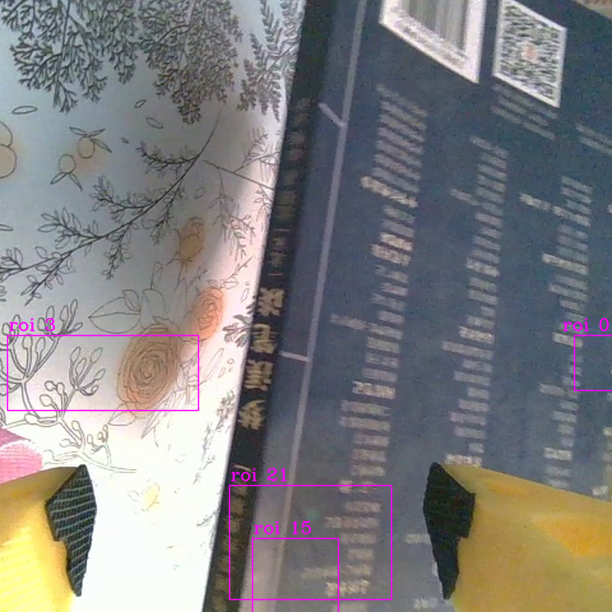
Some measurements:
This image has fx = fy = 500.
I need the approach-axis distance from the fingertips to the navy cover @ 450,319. Close to 1.4 inches.
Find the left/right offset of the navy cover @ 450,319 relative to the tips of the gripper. Just about 1.8 inches to the right.
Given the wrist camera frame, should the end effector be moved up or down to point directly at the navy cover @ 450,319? Move up in the image.
